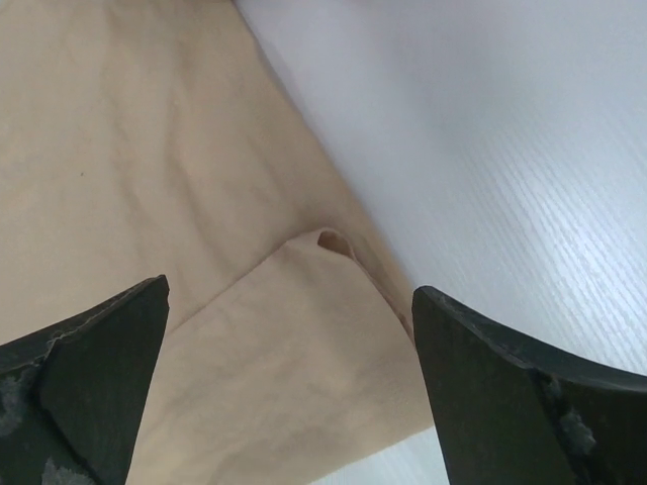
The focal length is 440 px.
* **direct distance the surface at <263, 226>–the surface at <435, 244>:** 9.6 cm
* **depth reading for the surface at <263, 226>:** 25.4 cm
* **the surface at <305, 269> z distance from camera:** 24.9 cm
